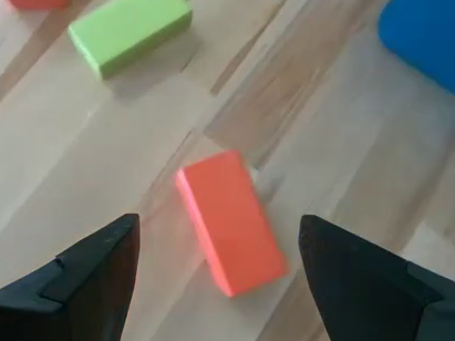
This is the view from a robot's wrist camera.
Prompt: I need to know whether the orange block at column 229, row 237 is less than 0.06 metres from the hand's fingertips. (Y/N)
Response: Y

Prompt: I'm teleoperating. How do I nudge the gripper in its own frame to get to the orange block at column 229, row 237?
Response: 0.005 metres right, 0.024 metres down, 0.039 metres forward

